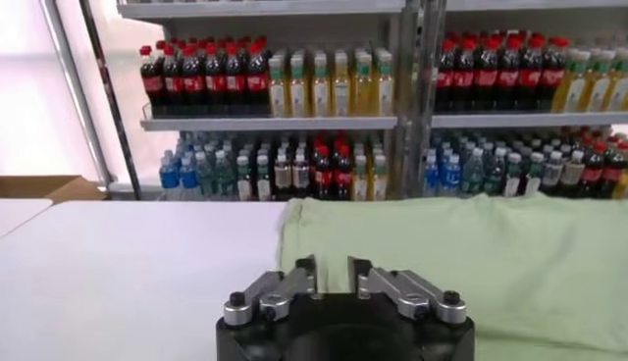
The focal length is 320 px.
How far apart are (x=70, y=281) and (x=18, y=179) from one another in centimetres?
217.1

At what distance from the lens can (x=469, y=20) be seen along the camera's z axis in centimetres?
123.1

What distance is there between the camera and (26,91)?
1702 mm

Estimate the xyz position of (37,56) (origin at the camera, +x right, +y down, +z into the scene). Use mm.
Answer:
(-1392, -650, 1617)

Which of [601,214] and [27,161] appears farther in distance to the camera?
[27,161]

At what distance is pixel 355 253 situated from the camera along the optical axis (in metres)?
0.347

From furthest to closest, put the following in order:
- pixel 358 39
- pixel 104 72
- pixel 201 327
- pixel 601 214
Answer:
pixel 358 39 > pixel 104 72 > pixel 601 214 > pixel 201 327

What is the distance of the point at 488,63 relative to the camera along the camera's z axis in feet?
3.375

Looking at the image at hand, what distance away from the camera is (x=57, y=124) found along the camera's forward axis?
1.773m

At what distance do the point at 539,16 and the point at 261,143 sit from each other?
46.91 inches

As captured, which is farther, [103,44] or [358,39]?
[103,44]

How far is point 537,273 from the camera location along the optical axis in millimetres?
314

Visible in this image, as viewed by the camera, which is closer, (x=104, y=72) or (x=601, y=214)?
(x=601, y=214)

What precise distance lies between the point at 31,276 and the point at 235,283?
21.1 centimetres

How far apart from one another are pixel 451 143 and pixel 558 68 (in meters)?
0.405

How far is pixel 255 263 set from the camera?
0.337m

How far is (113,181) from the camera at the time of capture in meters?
1.928

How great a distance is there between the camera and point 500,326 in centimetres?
26.1

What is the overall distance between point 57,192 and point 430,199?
1946 mm

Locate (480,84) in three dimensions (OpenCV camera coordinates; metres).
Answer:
(0.545, -0.330, 1.054)

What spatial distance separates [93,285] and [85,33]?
1.771 m

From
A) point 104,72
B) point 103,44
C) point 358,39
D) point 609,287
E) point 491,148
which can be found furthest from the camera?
point 103,44

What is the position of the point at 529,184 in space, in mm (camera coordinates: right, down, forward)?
(782, -3, 1167)
